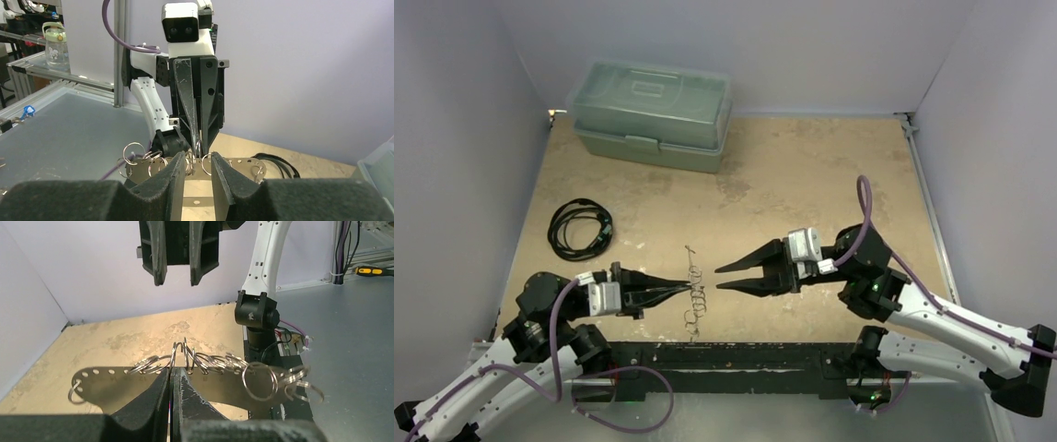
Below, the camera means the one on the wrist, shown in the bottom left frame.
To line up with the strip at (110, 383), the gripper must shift left.
